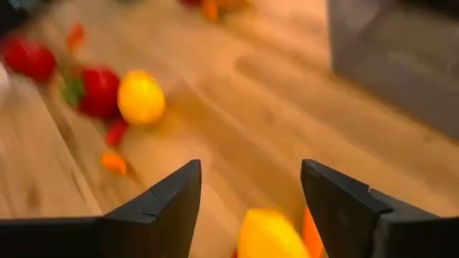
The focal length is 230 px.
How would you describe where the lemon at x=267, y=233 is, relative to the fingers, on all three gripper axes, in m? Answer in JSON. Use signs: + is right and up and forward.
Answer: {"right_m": 0.012, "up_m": -0.066, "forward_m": 0.028}
